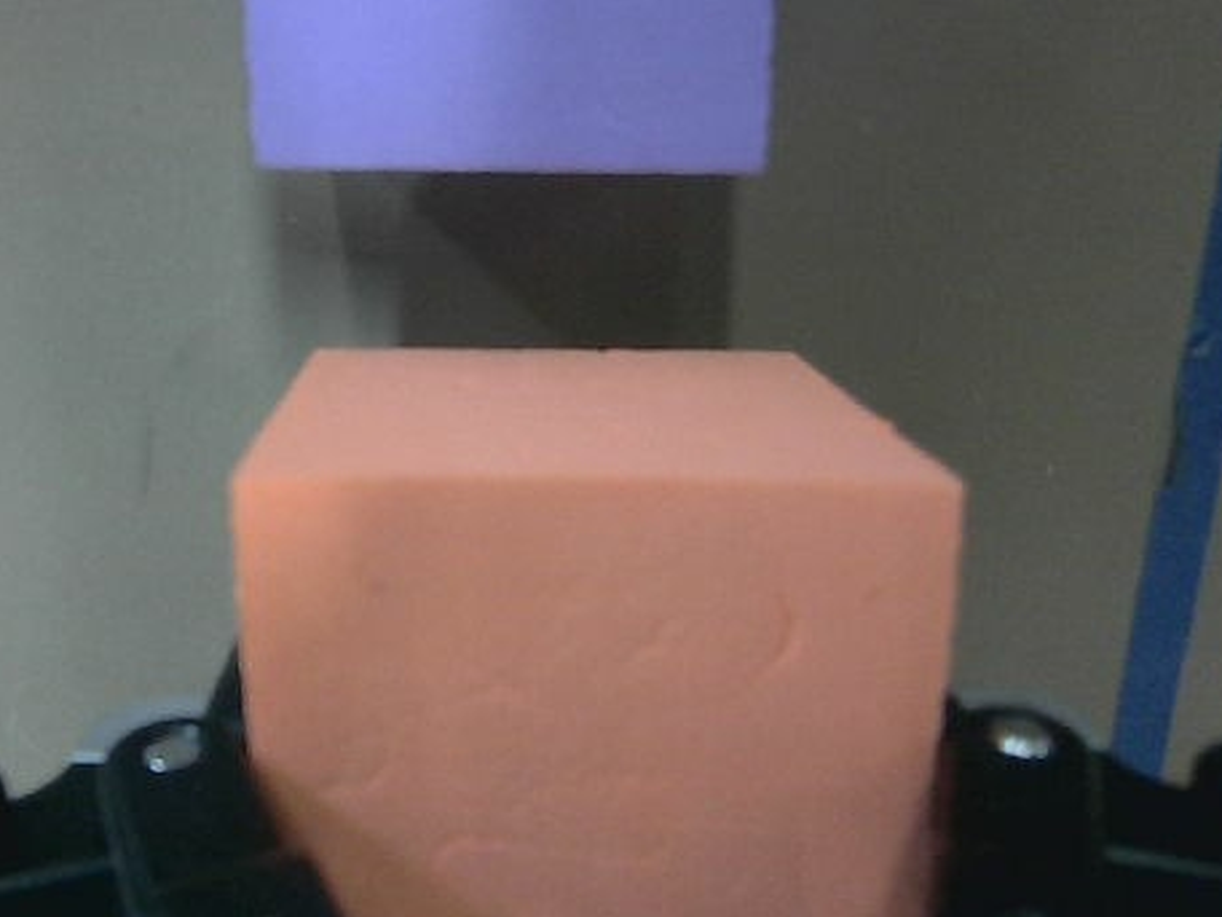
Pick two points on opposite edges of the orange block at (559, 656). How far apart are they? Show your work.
True size: about 5.9 cm
Opposite edges: (242, 656), (947, 656)
Size in the image = 947 - 242 = 705 px
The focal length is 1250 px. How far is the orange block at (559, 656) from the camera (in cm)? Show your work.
Depth = focal length * true size / size in the image = 1250 * 5.9 / 705 = 10.5 cm
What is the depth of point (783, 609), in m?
0.103
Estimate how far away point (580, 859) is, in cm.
10.7
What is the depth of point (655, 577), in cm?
10.2
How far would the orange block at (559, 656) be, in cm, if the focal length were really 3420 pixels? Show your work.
Depth = focal length * true size / size in the image = 3420 * 5.9 / 705 = 28.6 cm
